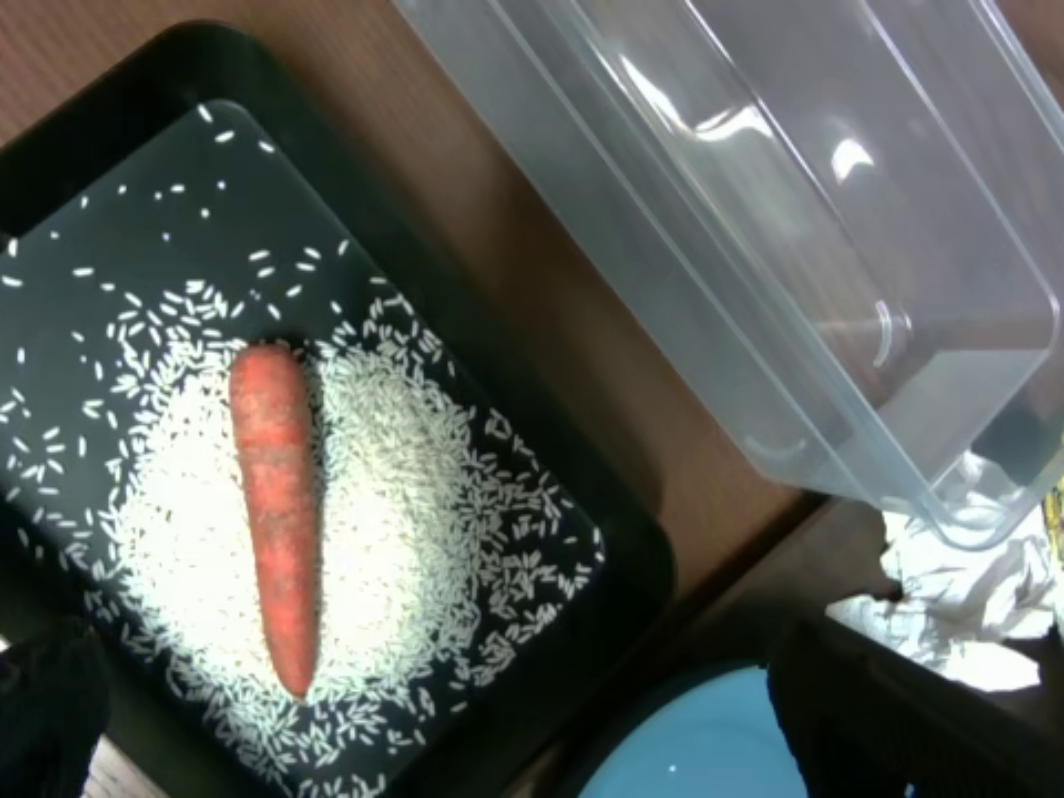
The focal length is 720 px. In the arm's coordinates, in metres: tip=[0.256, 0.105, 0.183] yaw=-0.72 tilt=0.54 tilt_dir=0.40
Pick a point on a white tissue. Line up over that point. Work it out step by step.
White tissue: at (976, 595)
Where the gripper would land: (310, 502)
Offset right in the image: about 0.309 m
Offset up in the image: about -0.049 m
Image right, in the arm's axes = (cos(yaw), sin(yaw)) = (cos(-0.72), sin(-0.72)) = (0.752, -0.659)
Image up, in the arm's axes = (-sin(yaw), cos(yaw)) = (0.659, 0.752)
Move = offset right * image right + offset up * image up = 0.309 * (0.752, -0.659) + (-0.049) * (0.659, 0.752) = (0.200, -0.240) m
New position = tip + move = (0.256, 0.105) + (0.200, -0.240) = (0.456, -0.135) m
Distance to move = sqrt(0.200^2 + (-0.240)^2) = 0.312 m
Lined up already (within 0.02 m)? 0.312 >= 0.02, so no
